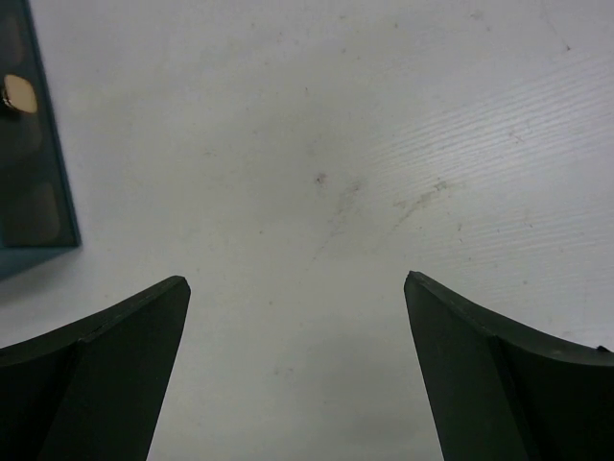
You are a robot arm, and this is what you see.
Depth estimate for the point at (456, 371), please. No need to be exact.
10 cm

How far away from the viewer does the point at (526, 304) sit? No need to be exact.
27 cm

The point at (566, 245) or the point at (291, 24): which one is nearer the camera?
the point at (566, 245)

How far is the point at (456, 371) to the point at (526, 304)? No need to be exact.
21 cm

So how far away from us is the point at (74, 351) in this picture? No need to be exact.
8 cm

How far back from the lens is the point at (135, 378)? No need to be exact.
10 cm

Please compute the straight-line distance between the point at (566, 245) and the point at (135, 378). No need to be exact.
28 cm

